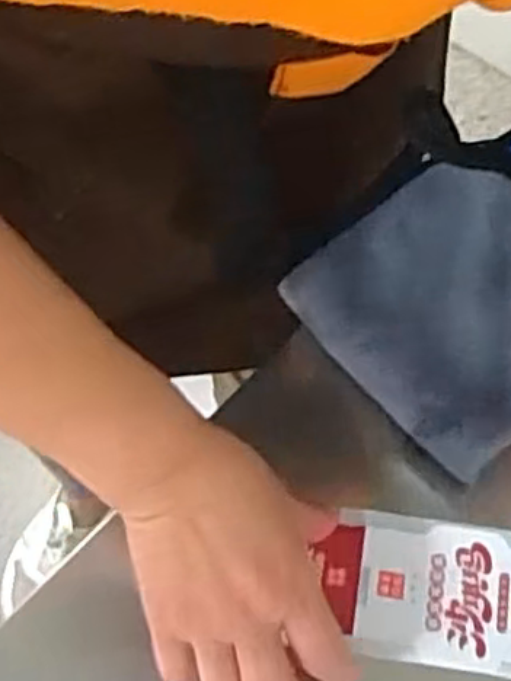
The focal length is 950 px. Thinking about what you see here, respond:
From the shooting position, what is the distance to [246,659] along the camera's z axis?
401 millimetres

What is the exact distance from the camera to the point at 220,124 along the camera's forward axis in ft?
1.489

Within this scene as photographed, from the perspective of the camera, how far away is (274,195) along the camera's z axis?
20.07 inches

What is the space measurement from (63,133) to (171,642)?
237 mm

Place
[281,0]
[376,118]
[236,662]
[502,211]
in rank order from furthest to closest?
[376,118]
[502,211]
[236,662]
[281,0]

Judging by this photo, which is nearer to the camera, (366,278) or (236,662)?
(236,662)

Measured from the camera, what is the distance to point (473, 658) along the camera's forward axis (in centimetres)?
44.9

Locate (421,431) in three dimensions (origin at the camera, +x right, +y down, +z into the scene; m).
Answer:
(0.085, 0.047, 0.486)

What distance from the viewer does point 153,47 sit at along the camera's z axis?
1.247 feet

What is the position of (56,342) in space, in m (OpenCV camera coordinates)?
(-0.078, 0.001, 0.374)

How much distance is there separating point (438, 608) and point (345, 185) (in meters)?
0.244

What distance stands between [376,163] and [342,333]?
0.395ft

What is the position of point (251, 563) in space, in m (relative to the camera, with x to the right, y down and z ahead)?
(-0.002, 0.096, 0.403)

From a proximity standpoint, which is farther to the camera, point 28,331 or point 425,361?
point 425,361

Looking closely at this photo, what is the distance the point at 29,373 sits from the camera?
366mm

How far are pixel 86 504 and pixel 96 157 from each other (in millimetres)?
597

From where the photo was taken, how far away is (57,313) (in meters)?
0.377

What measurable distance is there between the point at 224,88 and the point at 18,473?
2.453 feet

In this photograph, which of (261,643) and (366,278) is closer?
(261,643)

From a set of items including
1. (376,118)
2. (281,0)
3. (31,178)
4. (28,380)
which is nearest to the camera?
(281,0)

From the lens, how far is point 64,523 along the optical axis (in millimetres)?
1000

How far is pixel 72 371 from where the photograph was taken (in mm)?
376

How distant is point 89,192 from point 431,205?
0.575 feet
